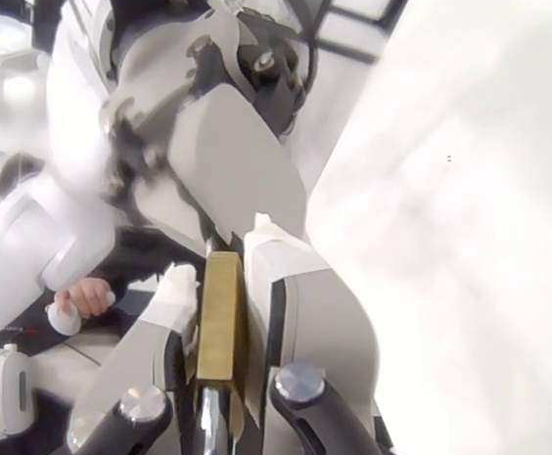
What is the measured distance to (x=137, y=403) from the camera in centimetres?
7.8

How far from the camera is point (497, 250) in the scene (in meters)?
0.316

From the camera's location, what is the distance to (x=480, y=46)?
371 millimetres

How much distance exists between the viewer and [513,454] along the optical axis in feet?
0.893

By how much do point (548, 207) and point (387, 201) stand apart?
166 mm

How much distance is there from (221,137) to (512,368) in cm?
24.4

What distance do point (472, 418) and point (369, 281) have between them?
0.163 meters

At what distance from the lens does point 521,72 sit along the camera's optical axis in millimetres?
329

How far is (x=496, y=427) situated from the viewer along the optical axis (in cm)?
28.7

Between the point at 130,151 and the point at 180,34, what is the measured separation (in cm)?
5.9

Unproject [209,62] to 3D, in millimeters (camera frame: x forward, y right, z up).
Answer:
(172, -24, 58)

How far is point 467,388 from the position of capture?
31.5 centimetres

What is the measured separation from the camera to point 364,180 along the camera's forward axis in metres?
0.484

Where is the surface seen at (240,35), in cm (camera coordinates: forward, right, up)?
(19.0, -1.4, 7.3)

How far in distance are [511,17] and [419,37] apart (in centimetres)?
10.6

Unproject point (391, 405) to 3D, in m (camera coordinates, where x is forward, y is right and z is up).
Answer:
(0.382, 0.096, -0.148)

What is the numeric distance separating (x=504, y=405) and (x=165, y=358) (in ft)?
0.882

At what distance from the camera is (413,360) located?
36.9 cm

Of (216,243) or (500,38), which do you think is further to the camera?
(500,38)
